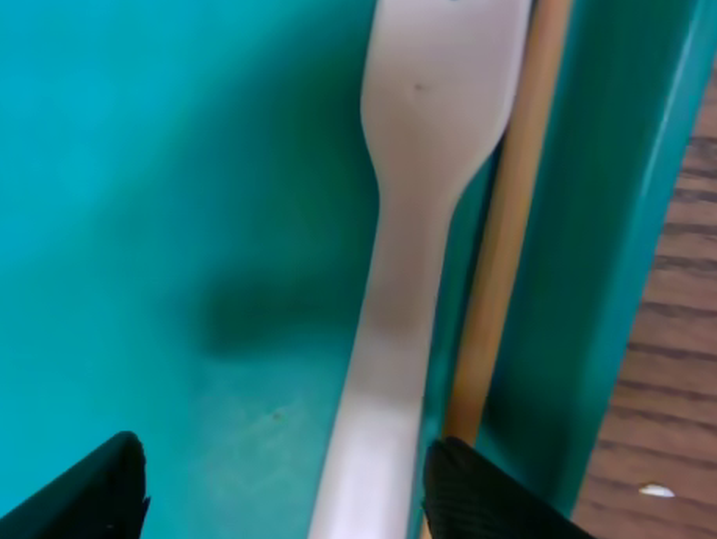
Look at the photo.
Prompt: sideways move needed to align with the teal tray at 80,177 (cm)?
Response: left by 4.5 cm

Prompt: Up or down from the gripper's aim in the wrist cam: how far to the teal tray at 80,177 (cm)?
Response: up by 4.4 cm

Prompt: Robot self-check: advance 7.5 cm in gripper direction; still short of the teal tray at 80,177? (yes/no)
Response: no

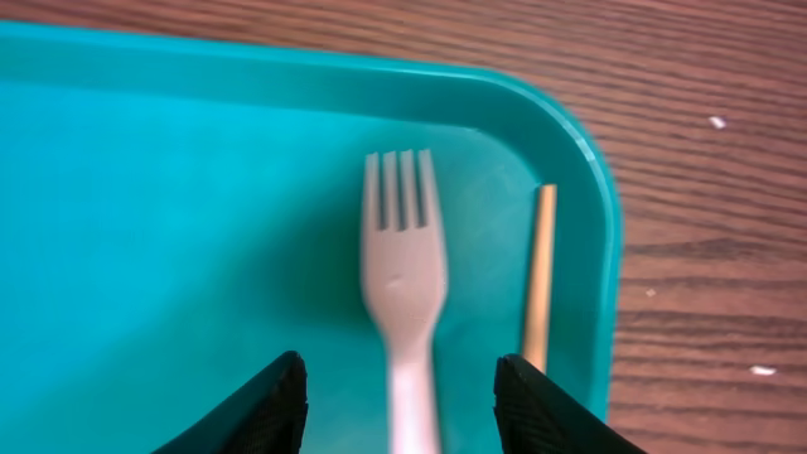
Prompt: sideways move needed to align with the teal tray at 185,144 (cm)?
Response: left by 7.2 cm

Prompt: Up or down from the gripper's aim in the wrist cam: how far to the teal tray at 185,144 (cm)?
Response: up by 3.9 cm

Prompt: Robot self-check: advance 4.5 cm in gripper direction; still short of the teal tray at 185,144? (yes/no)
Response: yes

